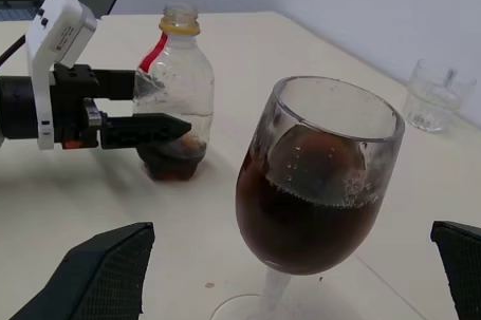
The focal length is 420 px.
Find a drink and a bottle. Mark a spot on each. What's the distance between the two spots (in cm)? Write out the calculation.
Drink: at (304, 219), depth: about 17.7 cm
Bottle: at (173, 76), depth: about 33.8 cm
Offset across the image: about 13.6 cm
Depth offset = 33.8 - 17.7 = 16.1 cm
Total distance = sqrt(offset across the image^2 + depth offset^2) = sqrt(13.6^2 + 16.1^2) = 21.1 cm
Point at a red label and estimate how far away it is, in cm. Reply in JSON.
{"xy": [145, 66], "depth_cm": 34.0}
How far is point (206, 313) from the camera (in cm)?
29.1
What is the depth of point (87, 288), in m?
0.068
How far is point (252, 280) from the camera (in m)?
0.322
